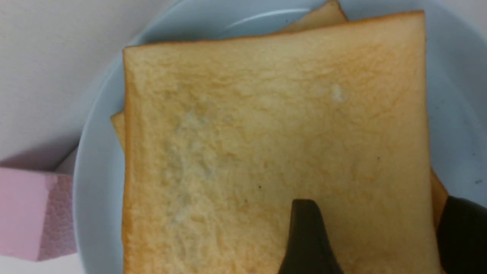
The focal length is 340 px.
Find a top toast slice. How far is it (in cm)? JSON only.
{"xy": [266, 133], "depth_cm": 12.8}
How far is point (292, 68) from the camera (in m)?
0.131
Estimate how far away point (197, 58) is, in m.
0.141
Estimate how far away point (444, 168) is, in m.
0.144
